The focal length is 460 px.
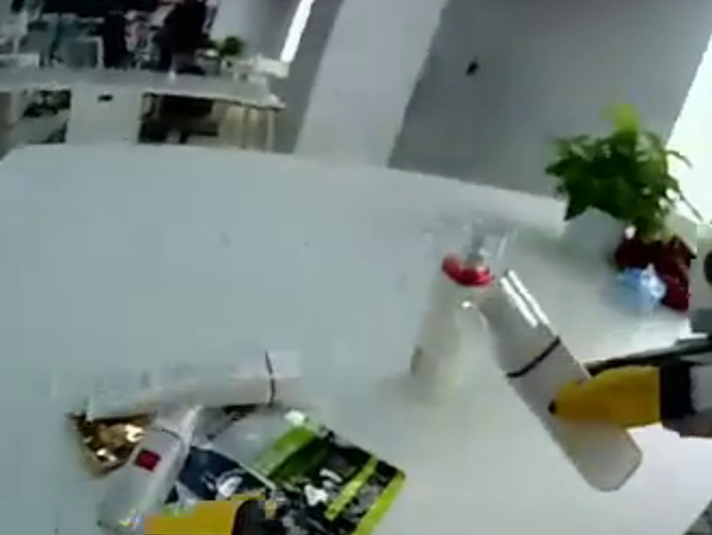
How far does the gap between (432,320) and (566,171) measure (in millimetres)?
776

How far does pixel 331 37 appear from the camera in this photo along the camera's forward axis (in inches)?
97.88

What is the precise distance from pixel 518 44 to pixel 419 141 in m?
1.117

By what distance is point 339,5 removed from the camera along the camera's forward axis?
7.947 ft

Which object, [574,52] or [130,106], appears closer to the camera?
[130,106]

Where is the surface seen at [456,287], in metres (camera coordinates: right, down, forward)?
(0.082, 0.017, 0.366)

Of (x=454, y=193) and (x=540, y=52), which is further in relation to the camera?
(x=540, y=52)

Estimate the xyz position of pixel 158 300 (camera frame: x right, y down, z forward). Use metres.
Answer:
(-0.214, 0.030, 0.456)

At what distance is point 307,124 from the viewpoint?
9.005 feet

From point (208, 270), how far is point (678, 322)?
868 mm

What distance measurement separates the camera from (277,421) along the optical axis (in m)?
0.340

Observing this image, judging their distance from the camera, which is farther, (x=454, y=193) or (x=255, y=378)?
(x=454, y=193)

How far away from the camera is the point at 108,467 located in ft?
0.854

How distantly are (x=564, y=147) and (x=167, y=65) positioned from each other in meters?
3.314

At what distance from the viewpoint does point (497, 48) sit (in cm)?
287.8

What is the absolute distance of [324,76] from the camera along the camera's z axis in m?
2.619

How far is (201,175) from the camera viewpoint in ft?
2.884

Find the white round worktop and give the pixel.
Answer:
[7, 294]
